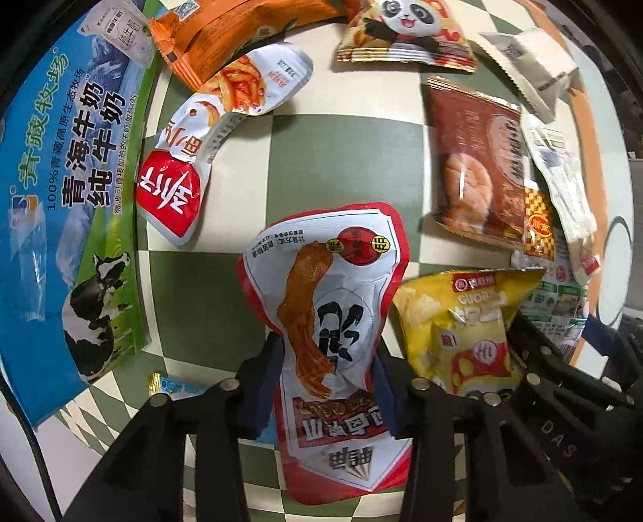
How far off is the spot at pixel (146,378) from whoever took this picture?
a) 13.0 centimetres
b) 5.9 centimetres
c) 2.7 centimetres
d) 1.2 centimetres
a

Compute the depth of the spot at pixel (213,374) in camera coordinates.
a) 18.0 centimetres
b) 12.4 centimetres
b

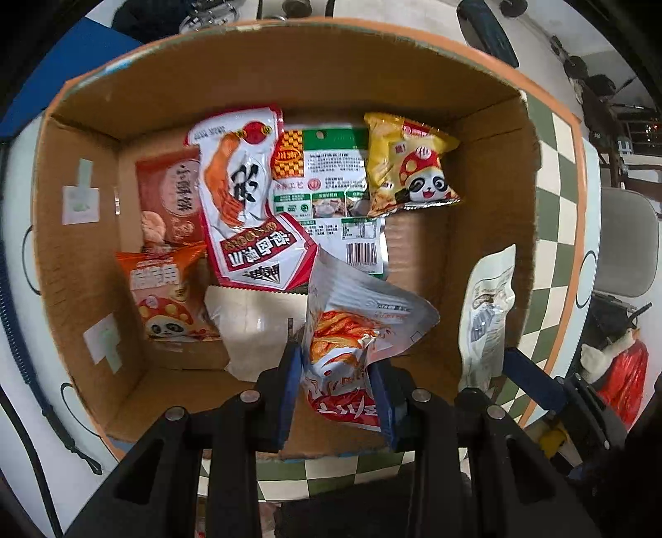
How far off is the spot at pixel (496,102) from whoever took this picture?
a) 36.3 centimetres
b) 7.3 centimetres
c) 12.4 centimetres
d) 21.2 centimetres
c

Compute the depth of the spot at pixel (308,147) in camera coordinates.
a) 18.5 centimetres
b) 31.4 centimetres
a

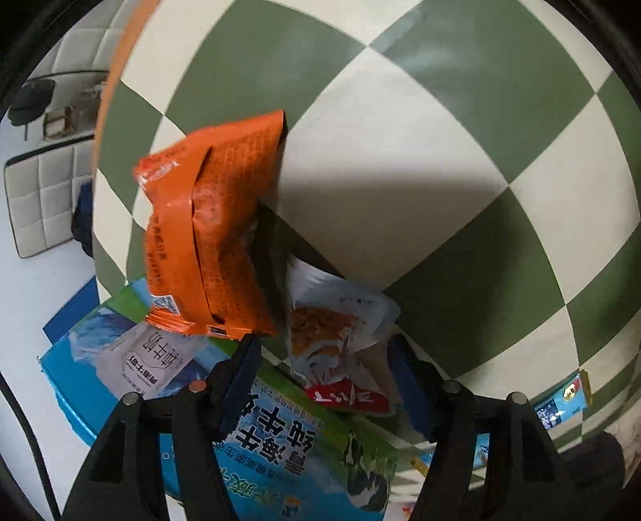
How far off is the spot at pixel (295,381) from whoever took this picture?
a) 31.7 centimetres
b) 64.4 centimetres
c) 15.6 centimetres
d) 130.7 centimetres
c

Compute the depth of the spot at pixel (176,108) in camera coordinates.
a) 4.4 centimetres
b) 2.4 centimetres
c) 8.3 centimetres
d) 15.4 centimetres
c

